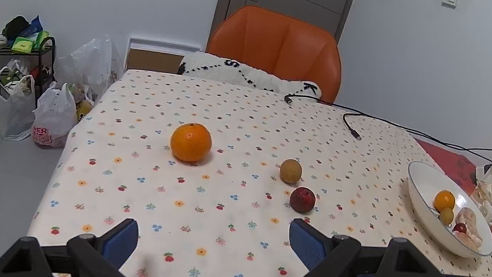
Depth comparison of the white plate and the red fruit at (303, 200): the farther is the white plate.
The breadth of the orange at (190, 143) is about 0.042 m.
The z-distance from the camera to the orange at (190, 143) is 0.265 m.
